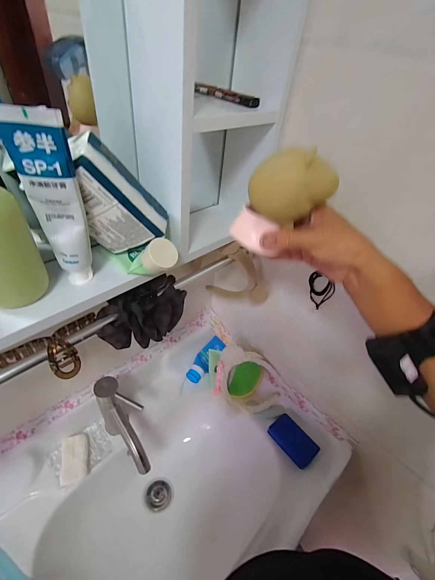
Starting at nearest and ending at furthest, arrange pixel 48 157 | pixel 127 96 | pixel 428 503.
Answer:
pixel 48 157, pixel 127 96, pixel 428 503

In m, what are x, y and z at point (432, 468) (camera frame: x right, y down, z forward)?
(0.405, 0.336, 0.528)

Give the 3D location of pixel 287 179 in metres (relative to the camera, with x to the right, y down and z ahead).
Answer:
(0.070, -0.111, 0.281)

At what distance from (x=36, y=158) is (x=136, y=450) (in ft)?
1.62

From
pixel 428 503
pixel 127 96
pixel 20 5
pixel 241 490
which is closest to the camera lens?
pixel 127 96

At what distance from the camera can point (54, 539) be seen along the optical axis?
1.711ft

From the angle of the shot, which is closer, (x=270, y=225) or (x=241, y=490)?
(x=270, y=225)

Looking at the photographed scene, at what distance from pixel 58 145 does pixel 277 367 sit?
0.66 meters

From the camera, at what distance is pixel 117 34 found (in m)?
0.32

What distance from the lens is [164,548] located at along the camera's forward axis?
2.067 feet

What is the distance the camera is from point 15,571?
0.47 meters

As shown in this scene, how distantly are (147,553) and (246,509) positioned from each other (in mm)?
236

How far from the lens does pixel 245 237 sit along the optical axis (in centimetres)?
32.8

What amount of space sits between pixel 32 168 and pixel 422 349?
0.42 metres

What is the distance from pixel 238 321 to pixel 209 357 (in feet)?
0.42

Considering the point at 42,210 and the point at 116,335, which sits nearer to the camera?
the point at 42,210

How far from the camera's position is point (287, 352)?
72.6 centimetres

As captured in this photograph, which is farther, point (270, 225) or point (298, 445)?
point (298, 445)

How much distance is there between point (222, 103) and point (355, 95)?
19.4cm

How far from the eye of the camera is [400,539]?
2.170 feet

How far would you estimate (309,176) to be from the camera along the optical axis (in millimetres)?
271

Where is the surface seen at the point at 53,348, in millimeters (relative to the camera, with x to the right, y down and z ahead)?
(-213, 75, 362)

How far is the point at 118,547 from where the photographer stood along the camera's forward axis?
1.945 feet
